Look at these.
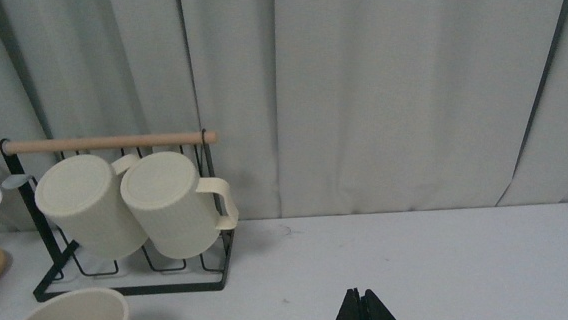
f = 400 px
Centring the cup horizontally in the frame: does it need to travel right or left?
Right.
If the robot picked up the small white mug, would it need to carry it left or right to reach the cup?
Right.
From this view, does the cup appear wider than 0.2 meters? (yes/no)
No.
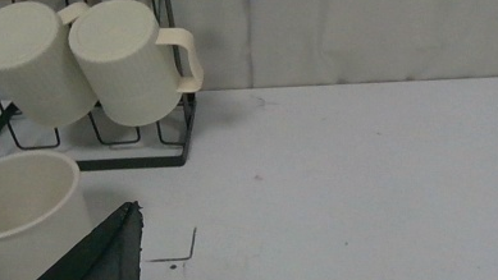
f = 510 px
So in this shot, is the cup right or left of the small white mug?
Right.
